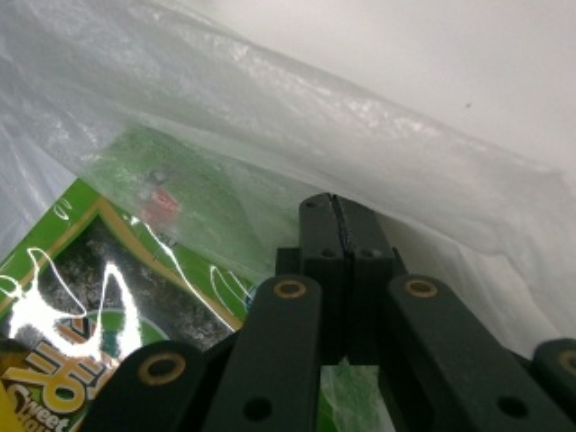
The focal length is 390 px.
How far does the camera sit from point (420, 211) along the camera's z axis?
0.098 meters

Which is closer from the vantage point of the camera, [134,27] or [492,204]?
[492,204]

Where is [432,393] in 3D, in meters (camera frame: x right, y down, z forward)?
(0.020, 0.024, 0.052)

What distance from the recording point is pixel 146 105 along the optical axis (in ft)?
0.426

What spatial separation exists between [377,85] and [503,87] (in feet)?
0.128

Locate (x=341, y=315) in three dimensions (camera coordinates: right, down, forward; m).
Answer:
(0.011, 0.020, 0.079)

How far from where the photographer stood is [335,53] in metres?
0.135

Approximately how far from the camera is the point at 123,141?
0.124 metres

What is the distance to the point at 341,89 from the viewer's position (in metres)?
0.110

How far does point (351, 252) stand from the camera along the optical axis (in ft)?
0.257

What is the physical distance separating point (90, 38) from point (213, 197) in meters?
0.083

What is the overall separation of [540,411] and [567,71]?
112mm

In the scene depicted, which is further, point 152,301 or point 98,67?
point 98,67

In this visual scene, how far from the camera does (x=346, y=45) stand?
0.135 m

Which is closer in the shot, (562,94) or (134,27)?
(562,94)

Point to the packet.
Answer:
(98,288)

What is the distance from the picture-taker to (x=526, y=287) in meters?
0.094

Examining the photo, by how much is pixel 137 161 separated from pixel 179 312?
47 millimetres
